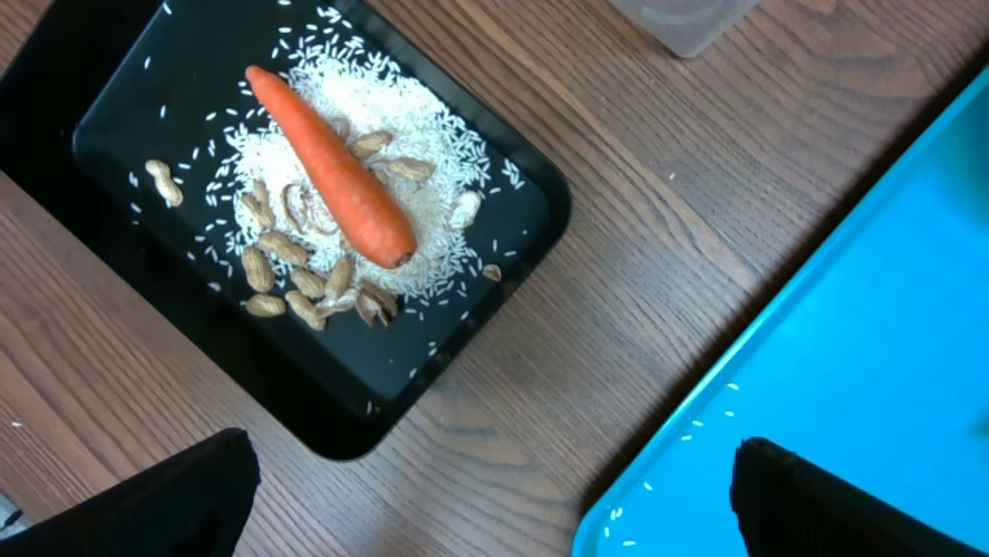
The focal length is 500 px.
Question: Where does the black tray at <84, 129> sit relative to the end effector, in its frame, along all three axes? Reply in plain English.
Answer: For the jaws to reach the black tray at <84, 129>, they need to travel 0.239 meters to the left, 0.024 meters up and 0.226 meters forward.

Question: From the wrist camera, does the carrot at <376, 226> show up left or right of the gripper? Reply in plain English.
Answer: Compared with the jaws, the carrot at <376, 226> is off to the left.

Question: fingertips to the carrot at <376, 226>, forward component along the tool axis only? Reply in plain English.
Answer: The gripper's remaining advance to be level with the carrot at <376, 226> is 0.153 meters.

